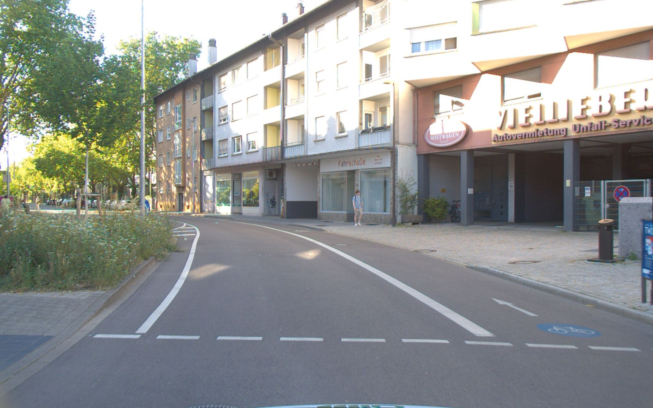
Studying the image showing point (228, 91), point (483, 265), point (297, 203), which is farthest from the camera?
point (228, 91)

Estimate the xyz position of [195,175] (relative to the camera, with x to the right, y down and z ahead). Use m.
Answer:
(-13.35, -2.35, 53.66)

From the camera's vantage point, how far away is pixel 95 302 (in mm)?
8147

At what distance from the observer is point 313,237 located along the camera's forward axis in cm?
2196

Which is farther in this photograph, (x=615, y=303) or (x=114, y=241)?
(x=114, y=241)

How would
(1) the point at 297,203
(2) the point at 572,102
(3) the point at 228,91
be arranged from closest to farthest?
(2) the point at 572,102 → (1) the point at 297,203 → (3) the point at 228,91

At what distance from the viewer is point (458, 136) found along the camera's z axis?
26799mm

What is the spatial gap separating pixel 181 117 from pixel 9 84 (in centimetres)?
2680

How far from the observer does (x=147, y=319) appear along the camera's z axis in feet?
25.2

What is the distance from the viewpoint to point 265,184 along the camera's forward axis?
42.1 meters

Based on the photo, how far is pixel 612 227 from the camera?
1254 centimetres

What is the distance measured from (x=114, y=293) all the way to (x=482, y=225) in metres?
19.9

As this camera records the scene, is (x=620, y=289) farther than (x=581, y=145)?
No

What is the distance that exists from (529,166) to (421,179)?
577cm

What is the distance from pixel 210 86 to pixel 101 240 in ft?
147

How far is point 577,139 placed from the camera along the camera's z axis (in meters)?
22.0

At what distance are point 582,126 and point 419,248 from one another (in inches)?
338

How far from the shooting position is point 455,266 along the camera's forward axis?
48.0 feet

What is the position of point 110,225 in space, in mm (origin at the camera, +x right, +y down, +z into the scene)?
(-5245, 571, 12989)

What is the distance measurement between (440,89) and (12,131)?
6139 centimetres

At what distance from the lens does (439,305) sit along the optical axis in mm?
9146

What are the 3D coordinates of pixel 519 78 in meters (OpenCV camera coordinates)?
(8.24, -5.14, 24.17)

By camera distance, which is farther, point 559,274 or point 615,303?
point 559,274
